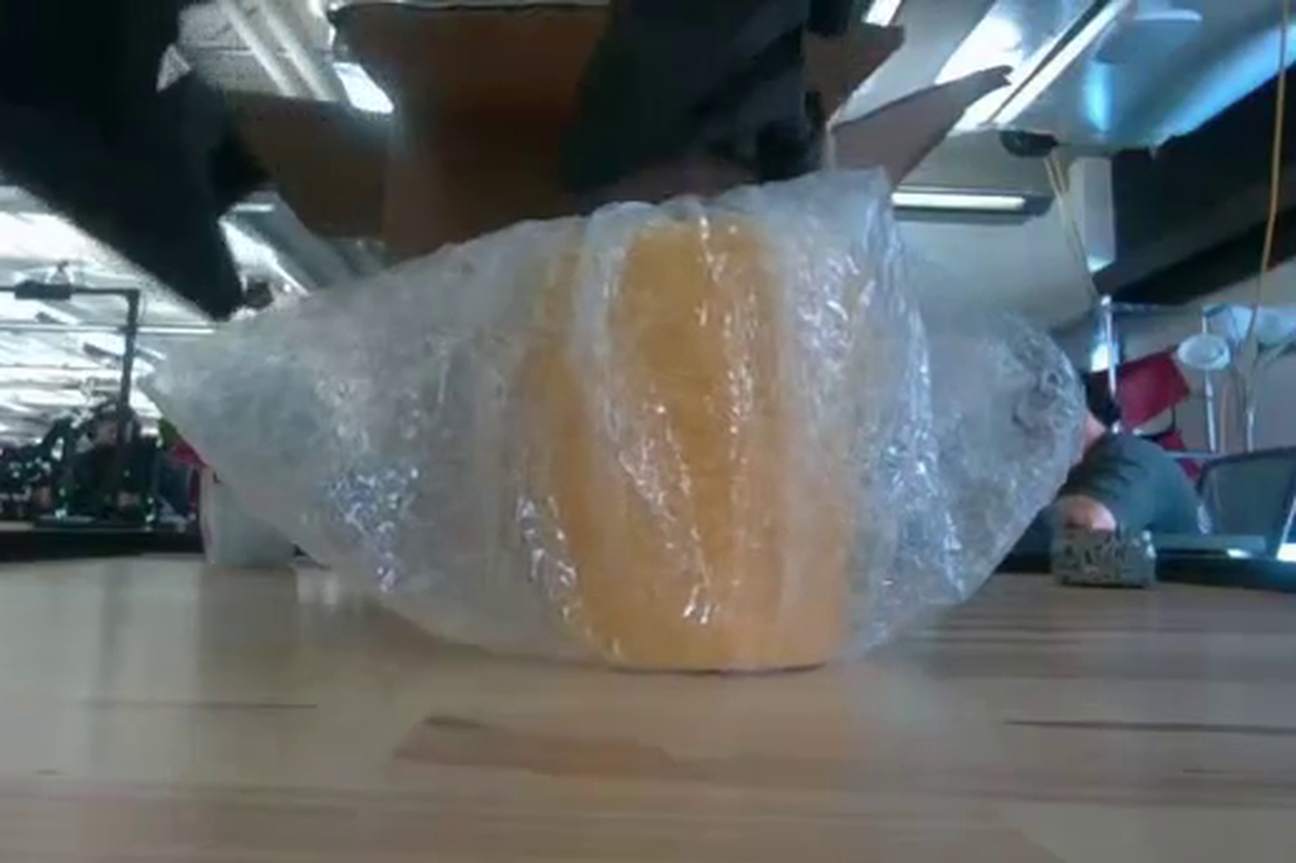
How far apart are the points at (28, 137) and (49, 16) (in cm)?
3.1
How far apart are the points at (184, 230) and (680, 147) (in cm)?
13.5
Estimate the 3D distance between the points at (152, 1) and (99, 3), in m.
0.063
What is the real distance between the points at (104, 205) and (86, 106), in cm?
2.7
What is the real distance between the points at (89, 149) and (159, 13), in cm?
6.7
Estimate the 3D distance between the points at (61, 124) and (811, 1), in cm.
21.0
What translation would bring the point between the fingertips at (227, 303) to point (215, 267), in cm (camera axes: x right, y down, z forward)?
-0.1, -0.8, -0.5
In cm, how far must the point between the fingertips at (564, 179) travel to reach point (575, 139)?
1.1
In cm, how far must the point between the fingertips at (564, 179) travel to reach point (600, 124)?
1.7
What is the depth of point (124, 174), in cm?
21.0
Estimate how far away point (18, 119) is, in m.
0.206
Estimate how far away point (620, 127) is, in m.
0.216
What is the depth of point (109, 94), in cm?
20.6
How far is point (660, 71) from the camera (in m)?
0.213
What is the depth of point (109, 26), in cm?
20.1
